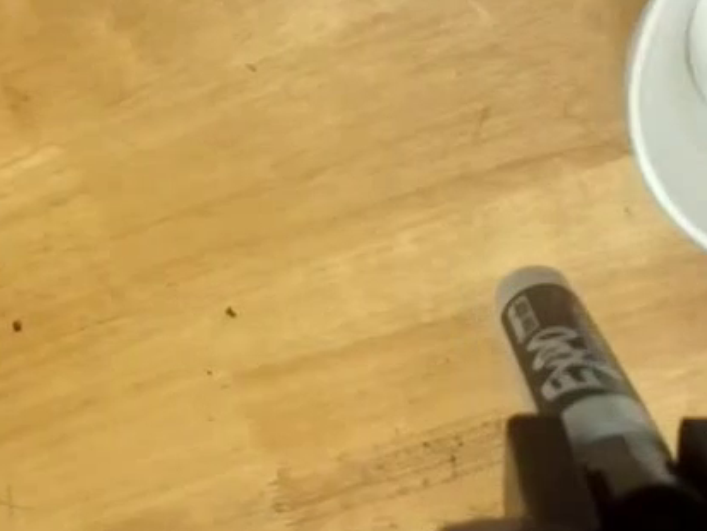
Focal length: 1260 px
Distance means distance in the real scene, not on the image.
[request] Measure how far point (x=297, y=225) and point (x=651, y=355) are from each other.
[reply] Close to 14cm.
[request] What is the depth value of point (x=651, y=355)?
[reply] It's about 45cm away.
[request] Is point (x=601, y=386) at less than 9cm from the camera? Write 1 for yes and 0 for no.
[reply] 0
[request] Give the depth of point (x=276, y=177) relative to the camera.
[reply] Roughly 47cm.
[request] Depth of point (x=297, y=225) from the viewer?
[reply] It's roughly 47cm from the lens.
[request] Tell me how far it is between point (x=601, y=280) and point (x=276, y=177).
[reply] They're about 12cm apart.
[request] Give the depth of point (x=545, y=105) relative to the camera.
[reply] The depth is 44cm.
[request] How far into the scene is point (x=601, y=280), counting from the camera?
[reply] 45cm, roughly.
